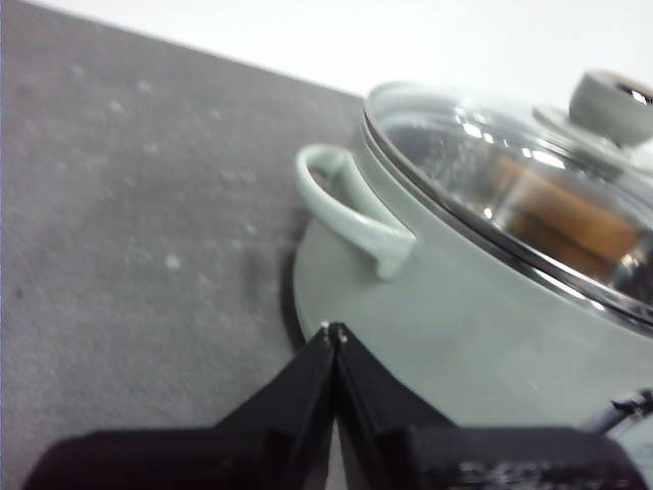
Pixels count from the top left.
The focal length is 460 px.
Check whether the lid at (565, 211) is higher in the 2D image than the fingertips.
yes
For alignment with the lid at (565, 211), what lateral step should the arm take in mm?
150 millimetres to the right
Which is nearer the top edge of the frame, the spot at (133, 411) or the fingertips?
the fingertips
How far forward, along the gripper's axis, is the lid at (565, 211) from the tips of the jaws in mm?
around 175 millimetres
